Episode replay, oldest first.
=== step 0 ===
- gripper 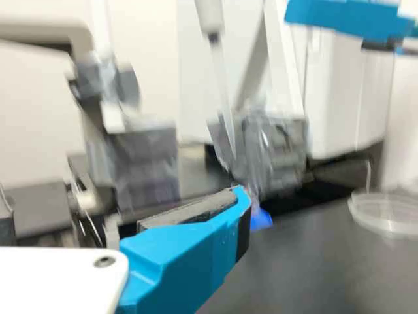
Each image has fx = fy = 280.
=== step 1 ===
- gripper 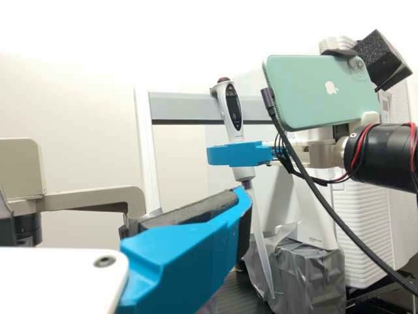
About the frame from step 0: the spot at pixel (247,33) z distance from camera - 544 mm
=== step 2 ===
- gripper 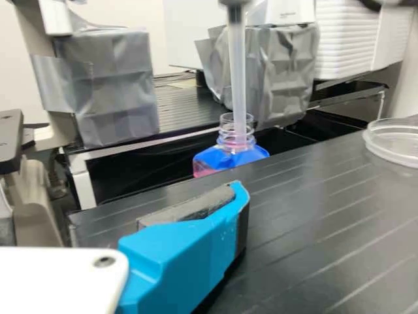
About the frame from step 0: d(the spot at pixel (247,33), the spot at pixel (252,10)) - 39 mm
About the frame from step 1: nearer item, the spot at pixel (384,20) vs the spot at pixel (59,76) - the spot at pixel (384,20)
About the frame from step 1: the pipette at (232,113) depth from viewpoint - 444 mm
